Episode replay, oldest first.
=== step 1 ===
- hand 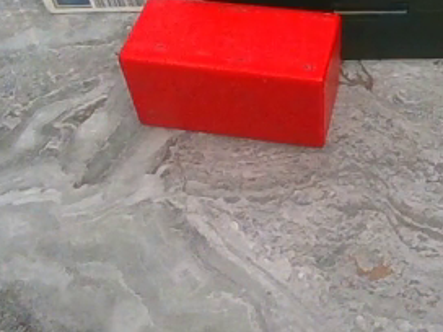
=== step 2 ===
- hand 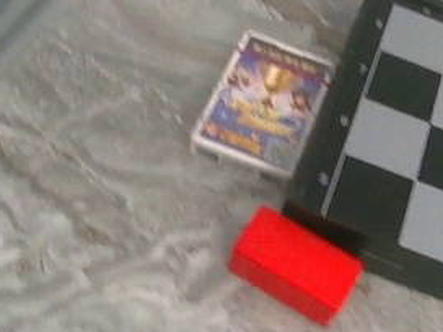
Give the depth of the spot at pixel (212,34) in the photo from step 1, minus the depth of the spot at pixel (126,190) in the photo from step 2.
-0.166m
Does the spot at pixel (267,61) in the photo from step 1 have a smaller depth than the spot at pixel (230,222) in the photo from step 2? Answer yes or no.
yes
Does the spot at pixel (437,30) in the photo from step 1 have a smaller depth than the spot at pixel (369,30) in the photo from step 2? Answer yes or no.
yes
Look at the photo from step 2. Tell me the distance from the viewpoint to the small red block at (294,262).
approximately 0.309m
